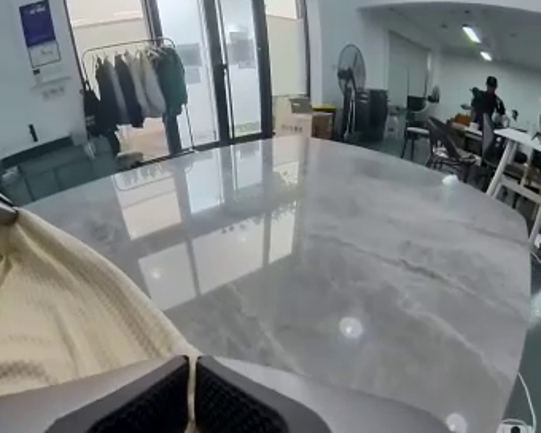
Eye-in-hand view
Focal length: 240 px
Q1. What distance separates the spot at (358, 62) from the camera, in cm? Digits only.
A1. 322.4

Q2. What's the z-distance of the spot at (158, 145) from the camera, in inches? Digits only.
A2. 112.8

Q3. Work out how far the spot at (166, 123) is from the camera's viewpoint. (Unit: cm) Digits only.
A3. 279.0

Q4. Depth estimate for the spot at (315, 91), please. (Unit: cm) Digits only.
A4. 405.0

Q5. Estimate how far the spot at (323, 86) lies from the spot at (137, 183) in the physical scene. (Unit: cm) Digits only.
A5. 423.8

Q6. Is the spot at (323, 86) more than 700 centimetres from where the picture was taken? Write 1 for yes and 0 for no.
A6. 0

